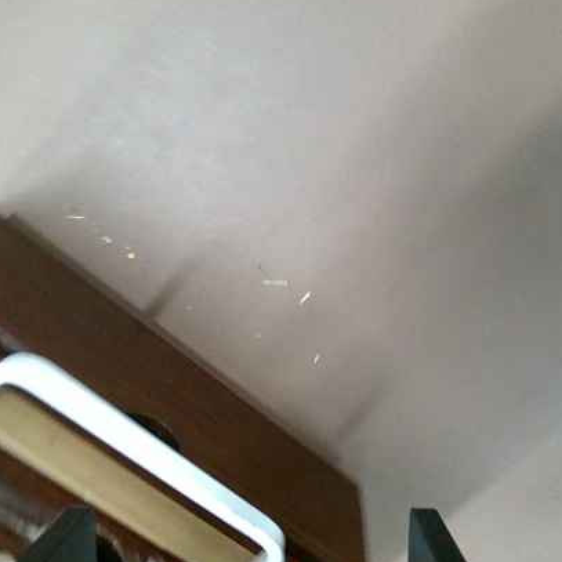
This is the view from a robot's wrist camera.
Operator: left or right of the gripper, the white handle?
Robot: The white handle is positioned to the gripper's left.
Operator: on the wrist cam picture how far up or down is the white handle from where the fingers aim
Measure in centimetres. Roughly is fine.
Robot: The gripper's vertical error to the white handle, expressed in its own frame, is 3 cm up.
